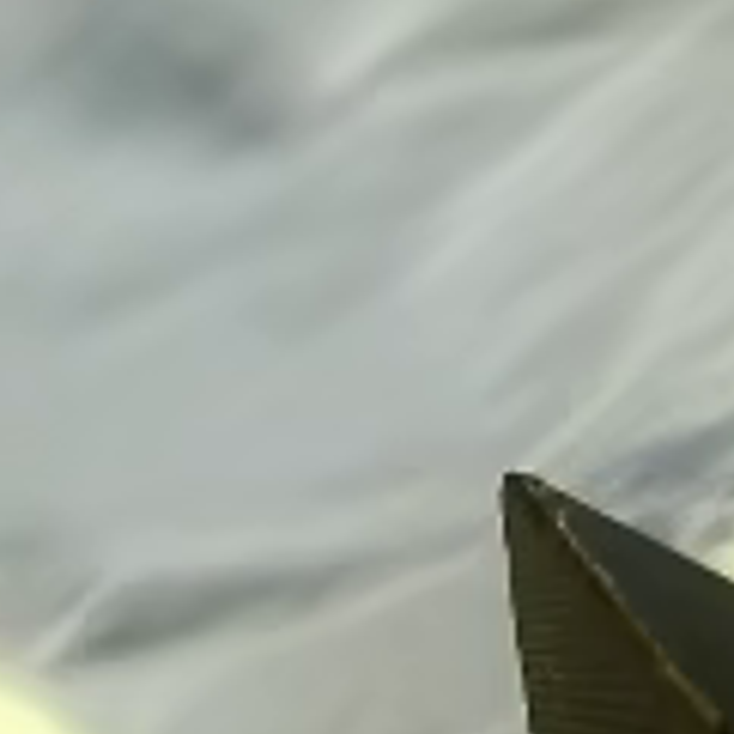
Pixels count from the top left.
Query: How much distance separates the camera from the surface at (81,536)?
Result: about 30.0 cm
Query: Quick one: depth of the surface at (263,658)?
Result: about 36.3 cm
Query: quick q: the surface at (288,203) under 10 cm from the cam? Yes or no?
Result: no
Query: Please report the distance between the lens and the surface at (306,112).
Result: about 25.2 cm
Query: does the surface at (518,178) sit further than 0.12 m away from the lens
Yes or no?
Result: yes
